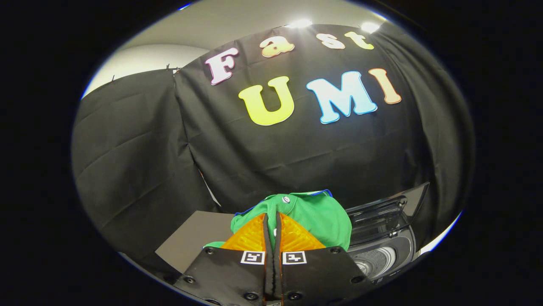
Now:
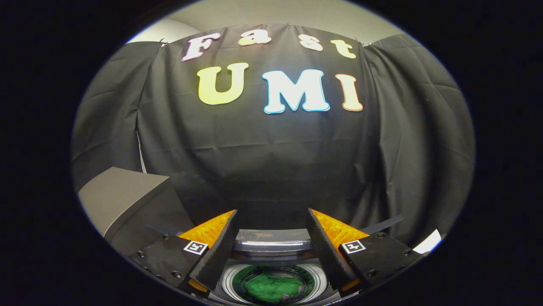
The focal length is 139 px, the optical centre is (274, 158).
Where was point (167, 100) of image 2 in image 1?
[216, 128]
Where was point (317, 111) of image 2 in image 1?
[368, 112]
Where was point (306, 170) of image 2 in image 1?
[369, 168]
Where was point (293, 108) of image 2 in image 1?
[347, 114]
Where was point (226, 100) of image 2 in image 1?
[282, 118]
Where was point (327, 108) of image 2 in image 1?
[375, 107]
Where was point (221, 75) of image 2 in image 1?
[265, 93]
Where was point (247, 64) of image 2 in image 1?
[286, 78]
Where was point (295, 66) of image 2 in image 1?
[332, 71]
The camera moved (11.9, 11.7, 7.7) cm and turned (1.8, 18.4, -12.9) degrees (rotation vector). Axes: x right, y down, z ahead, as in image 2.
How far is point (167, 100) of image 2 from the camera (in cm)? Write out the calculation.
Match in image 1: (216, 128)
Lens distortion: too large to triangulate
Depth ≈ 59.3 cm
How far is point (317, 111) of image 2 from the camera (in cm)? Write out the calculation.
Match in image 1: (368, 112)
Lens distortion: too large to triangulate
Depth ≈ 71.1 cm
